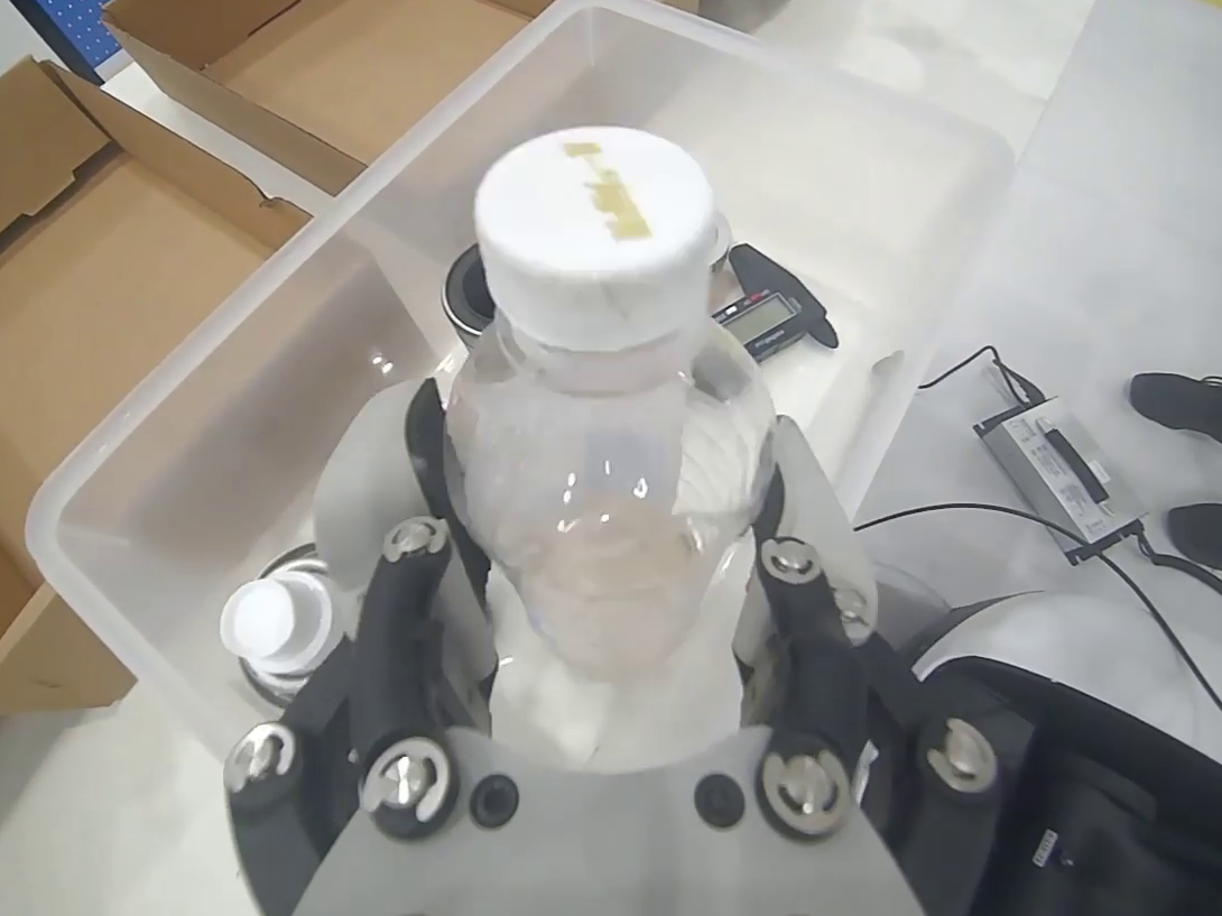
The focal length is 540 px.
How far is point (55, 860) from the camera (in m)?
0.188
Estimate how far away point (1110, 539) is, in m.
0.843
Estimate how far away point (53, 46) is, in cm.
153.8
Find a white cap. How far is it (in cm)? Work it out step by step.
Location: (276, 621)
Edge pixels: (267, 578), (291, 673)
Size in the image = √((291 - 267)² + (673 - 578)²) = 98 px
Physical size ≈ 2.2 cm
Depth = focal length × physical size / size in the image = 540 × 2.2 / 98 = 12.1 cm
